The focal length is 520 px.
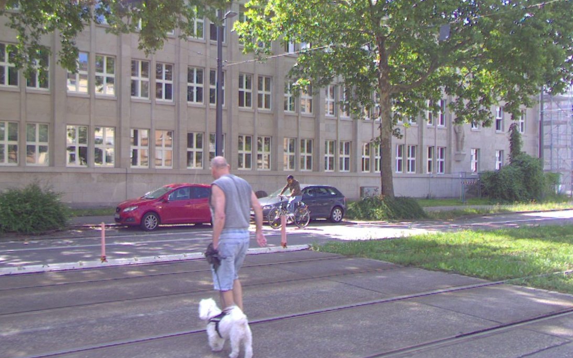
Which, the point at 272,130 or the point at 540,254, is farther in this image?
the point at 272,130

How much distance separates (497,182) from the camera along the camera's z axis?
3617cm

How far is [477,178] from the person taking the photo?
38.8m

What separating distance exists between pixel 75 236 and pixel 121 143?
1361cm

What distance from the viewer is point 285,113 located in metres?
32.4

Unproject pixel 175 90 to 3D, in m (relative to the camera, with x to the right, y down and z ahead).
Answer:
(-6.03, -4.62, 27.54)

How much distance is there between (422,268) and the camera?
27.9ft

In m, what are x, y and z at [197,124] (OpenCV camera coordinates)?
(-5.00, -2.92, 28.57)

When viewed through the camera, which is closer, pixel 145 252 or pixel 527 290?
pixel 527 290

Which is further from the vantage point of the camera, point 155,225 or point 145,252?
point 155,225

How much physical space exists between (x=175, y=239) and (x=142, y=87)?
17111mm

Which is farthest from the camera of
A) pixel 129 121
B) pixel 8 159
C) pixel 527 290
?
pixel 129 121

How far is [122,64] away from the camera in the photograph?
25.5 meters

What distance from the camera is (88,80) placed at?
24583 mm

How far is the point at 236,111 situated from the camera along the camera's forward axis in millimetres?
30139

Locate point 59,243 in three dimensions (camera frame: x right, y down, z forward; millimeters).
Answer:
(-5042, 1394, 10961)

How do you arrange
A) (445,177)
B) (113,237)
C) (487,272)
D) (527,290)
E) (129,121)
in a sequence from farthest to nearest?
(445,177), (129,121), (113,237), (487,272), (527,290)

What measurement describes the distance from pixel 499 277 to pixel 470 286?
0.99 m

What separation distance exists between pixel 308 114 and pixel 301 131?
4.05 feet

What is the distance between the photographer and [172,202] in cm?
1618

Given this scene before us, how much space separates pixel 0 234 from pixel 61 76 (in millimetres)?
12791

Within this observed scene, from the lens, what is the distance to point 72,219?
16.0 metres

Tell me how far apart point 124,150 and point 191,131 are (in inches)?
169
